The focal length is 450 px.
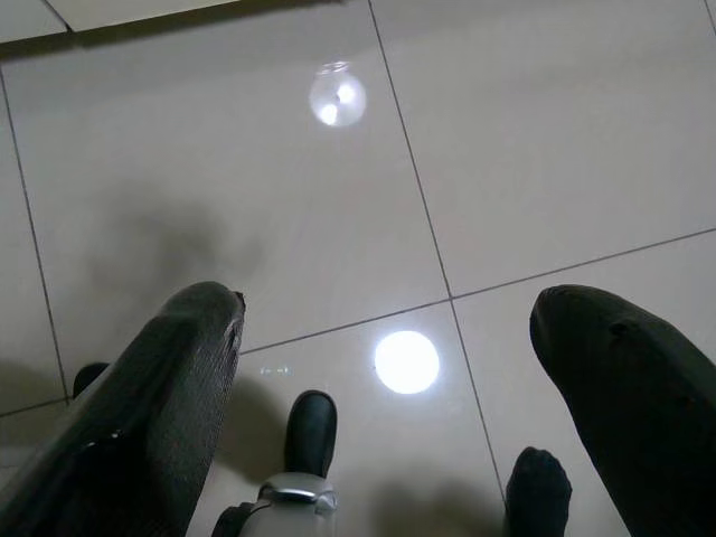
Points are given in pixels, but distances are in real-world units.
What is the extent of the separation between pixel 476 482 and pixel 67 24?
33.38 inches

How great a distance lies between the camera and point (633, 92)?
825mm

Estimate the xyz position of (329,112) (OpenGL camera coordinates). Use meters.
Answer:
(-0.037, 0.231, -0.704)

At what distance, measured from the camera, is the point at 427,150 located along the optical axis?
71.1cm

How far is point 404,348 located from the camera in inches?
26.65

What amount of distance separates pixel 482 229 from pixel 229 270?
392 millimetres

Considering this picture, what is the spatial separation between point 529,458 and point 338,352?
32.8 cm

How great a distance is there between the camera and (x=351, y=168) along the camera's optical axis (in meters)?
0.694

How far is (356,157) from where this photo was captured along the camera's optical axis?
697 millimetres

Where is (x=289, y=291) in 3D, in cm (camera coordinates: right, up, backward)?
(-9.4, -4.6, -66.3)

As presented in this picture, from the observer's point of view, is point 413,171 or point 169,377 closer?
point 169,377

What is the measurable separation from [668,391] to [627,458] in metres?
0.017

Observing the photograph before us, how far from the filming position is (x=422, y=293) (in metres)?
0.679

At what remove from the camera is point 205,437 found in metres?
0.078

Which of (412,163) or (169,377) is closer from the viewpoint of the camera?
(169,377)

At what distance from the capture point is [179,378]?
0.217 ft

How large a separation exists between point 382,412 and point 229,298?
0.612m

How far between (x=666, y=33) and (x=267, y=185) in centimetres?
81.2

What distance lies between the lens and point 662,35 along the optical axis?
0.848m

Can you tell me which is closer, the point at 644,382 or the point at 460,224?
the point at 644,382

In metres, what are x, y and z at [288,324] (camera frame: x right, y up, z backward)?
(-0.095, -0.094, -0.656)
